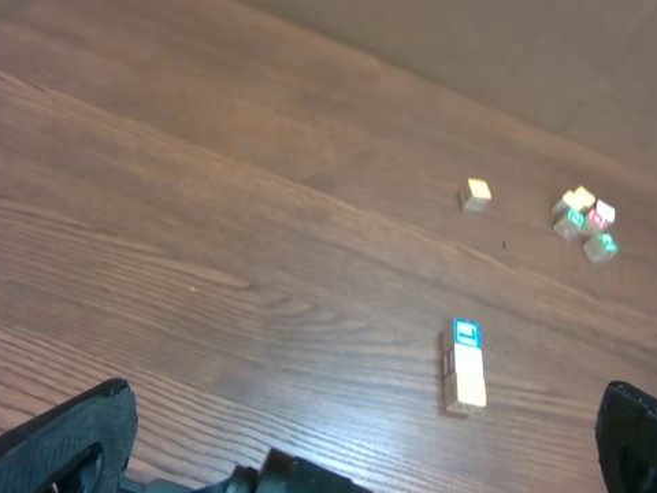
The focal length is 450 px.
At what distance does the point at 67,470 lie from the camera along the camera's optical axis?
7.7 centimetres

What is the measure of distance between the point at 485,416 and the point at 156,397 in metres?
0.322

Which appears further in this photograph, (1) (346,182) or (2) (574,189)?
(2) (574,189)

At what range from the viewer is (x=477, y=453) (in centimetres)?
42.9

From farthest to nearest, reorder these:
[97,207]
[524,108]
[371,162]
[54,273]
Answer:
[524,108] > [371,162] > [97,207] > [54,273]

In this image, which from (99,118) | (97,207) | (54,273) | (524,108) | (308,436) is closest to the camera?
(308,436)

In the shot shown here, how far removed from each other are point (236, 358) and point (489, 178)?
1.561ft

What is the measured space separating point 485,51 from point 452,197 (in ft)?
1.001

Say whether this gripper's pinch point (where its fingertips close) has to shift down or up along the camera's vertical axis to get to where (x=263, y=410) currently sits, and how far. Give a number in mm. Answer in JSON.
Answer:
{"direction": "down", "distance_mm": 115}

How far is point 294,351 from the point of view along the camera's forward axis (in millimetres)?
450

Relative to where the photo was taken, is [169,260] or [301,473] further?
[169,260]

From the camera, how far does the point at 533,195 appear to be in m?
0.689

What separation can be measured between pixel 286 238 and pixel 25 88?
0.370 metres

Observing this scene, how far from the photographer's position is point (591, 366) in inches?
20.61

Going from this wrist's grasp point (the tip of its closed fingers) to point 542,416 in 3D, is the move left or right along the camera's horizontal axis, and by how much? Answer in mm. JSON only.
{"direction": "right", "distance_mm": 229}

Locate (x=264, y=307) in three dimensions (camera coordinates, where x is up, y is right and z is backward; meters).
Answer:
(-0.063, -0.065, -0.469)

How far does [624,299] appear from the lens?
0.604 m

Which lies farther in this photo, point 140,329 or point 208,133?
point 208,133

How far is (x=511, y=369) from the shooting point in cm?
49.4

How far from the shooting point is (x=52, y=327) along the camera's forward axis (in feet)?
1.348

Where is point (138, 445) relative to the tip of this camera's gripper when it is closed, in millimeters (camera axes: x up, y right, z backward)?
(-129, -160, -278)

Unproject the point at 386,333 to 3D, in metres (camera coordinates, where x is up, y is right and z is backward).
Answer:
(-0.095, 0.065, -0.484)

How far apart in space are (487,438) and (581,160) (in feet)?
1.902

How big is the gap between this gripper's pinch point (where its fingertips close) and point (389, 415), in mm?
367

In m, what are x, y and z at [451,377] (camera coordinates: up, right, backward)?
(-0.137, 0.129, -0.457)

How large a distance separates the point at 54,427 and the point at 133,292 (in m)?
0.400

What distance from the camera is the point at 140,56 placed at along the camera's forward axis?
2.133ft
